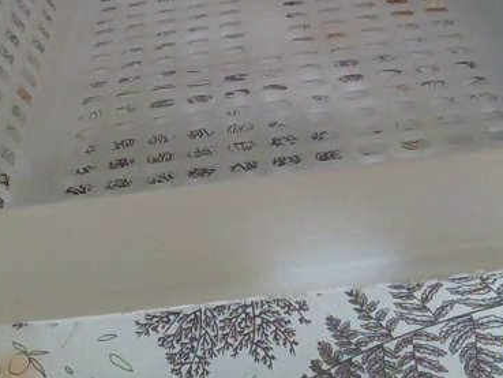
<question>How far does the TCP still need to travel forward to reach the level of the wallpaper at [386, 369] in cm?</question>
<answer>3.7</answer>
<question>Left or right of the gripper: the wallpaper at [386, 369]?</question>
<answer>right</answer>
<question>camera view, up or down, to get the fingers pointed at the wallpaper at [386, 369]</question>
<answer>down</answer>
